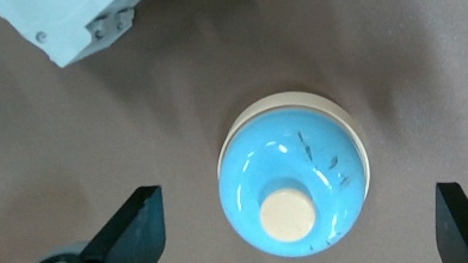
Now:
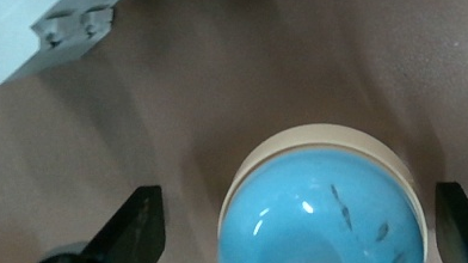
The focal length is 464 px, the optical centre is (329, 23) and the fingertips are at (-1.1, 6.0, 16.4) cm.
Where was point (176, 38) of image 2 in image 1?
[181, 30]
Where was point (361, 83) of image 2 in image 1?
[321, 59]
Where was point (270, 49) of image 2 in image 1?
[253, 36]
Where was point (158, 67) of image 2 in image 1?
[169, 51]
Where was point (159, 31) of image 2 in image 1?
[168, 24]
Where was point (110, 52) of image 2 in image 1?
[132, 40]
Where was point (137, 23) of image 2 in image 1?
[152, 19]
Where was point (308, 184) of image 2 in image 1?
[282, 133]
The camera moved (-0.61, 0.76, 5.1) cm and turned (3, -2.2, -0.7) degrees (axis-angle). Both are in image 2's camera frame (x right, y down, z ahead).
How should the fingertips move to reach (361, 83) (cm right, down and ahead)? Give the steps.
In image 1: (321, 59)
Lens distortion: small
With the camera's turn undone = (321, 59) rotated by (-3, 2.2, 0.7) degrees = (338, 84)
Parallax in x = 338 - 361 = -23 px
Pixels from centre = 338 - 329 = 9 px
Depth = (focal length × move right - pixels from centre × move ahead) / parallax = (464 × (-0.61) - 9 × 5.1) / (-23) = (-283.04 - 45.9) / (-23) = -328.94 / (-23) = 14.3 cm
Right of the camera = (x - centre x) × depth / focal length = (361 - 329) × 14.3 / 464 = 1.0 cm
Down from the camera = (y - centre y) × depth / focal length = (83 - 23) × 14.3 / 464 = 1.8 cm
From the fingertips = (right, down, depth) - fingertips = (1.0, 1.8, 14.3) - (-1.1, 6.0, 16.4) = (2.1, -4.2, -2.1) cm
Would the fingertips close on that exact spot? no
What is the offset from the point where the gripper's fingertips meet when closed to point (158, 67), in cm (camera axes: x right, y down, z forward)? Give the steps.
In image 1: (169, 51)
Lens distortion: small
With the camera's turn undone = (169, 51) rotated by (-3, 2.2, 0.7) degrees = (188, 73)
Parallax in x = 188 - 158 = 30 px
Pixels from centre = 188 - 329 = -141 px
Depth = (focal length × move right - pixels from centre × move ahead) / parallax = (464 × (-0.61) - (-141) × 5.1) / 30 = (-283.04 - (-719.1)) / 30 = 436.06 / 30 = 14.5 cm
Right of the camera = (x - centre x) × depth / focal length = (158 - 329) × 14.5 / 464 = -5.3 cm
Down from the camera = (y - centre y) × depth / focal length = (67 - 23) × 14.5 / 464 = 1.4 cm
From the fingertips = (right, down, depth) - fingertips = (-5.3, 1.4, 14.5) - (-1.1, 6.0, 16.4) = (-4.2, -4.6, -1.9) cm
Would the fingertips close on that exact spot? no
